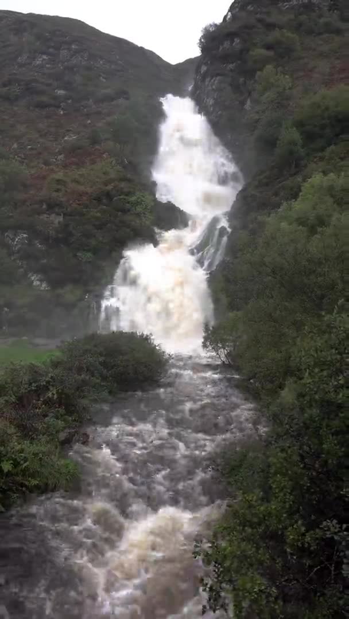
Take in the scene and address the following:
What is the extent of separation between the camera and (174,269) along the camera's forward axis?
32.2 metres

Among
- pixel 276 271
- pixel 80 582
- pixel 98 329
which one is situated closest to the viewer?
pixel 80 582

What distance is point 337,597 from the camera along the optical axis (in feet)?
17.7

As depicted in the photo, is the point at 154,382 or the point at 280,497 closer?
the point at 280,497

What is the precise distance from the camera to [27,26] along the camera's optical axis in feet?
251

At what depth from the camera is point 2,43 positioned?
241 ft

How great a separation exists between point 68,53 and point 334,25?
126 ft

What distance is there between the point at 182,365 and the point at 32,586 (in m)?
13.8

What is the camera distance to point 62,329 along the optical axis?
28.1 m

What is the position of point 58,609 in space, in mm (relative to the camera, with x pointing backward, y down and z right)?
(-8141, 5217, -2008)

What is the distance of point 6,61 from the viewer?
6912 cm

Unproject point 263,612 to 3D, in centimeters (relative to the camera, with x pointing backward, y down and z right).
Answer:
(-525, 340, 99)

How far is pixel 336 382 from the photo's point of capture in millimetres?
6344

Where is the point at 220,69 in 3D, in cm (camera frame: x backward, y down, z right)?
(-5966, -3056, 588)

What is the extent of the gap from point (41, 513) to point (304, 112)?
35515 millimetres

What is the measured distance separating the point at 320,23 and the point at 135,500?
6764 centimetres

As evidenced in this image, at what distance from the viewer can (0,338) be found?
25859 millimetres

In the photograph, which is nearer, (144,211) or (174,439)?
(174,439)

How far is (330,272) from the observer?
10.8m

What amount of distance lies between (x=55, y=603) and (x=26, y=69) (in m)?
74.2

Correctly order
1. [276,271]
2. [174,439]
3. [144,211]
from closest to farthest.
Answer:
[276,271] < [174,439] < [144,211]

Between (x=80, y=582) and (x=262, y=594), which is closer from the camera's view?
(x=262, y=594)

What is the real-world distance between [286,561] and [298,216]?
13.5 metres
